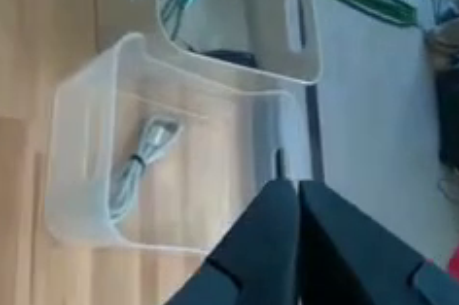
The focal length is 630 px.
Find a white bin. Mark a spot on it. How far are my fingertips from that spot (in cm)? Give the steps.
Where the fingertips would meet: pixel (305, 201), depth ≈ 10.9 cm
White bin: pixel (203, 183), depth ≈ 54.4 cm
Ahead = object depth − fingertip depth = 54.4 − 10.9 = 43.5 cm
Right of the fingertips ≈ -4.6 cm
Down from the fingertips ≈ 5.8 cm
Distance = √(ahead² + right² + down²) = √(43.5² + (-4.6)² + 5.8²) = 44.1 cm
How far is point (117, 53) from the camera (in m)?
0.40
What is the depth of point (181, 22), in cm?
56.8
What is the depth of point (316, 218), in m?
0.09
